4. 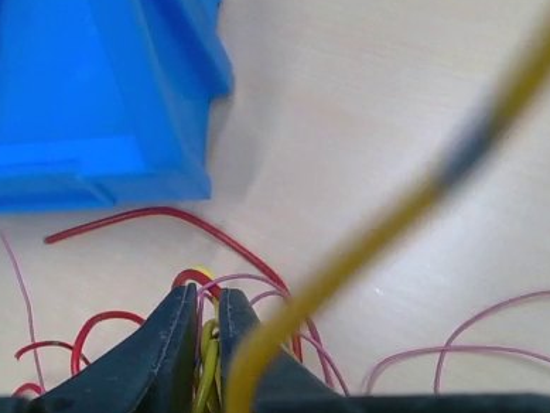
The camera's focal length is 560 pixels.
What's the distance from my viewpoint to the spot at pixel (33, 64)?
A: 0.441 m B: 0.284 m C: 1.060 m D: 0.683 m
B

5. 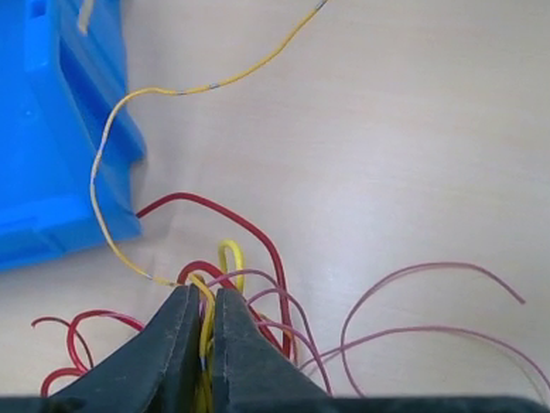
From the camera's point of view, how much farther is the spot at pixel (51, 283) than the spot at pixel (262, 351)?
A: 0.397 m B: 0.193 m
B

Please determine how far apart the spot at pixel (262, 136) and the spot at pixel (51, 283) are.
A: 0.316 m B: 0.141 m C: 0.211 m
B

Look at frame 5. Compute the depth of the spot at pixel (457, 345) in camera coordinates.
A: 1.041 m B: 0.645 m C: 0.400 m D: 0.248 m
D

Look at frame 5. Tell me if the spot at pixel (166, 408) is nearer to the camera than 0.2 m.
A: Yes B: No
A

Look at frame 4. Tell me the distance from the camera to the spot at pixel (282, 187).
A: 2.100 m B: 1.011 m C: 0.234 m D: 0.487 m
C

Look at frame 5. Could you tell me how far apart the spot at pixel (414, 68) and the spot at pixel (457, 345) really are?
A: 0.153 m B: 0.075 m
A

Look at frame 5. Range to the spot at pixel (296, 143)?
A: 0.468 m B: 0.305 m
B

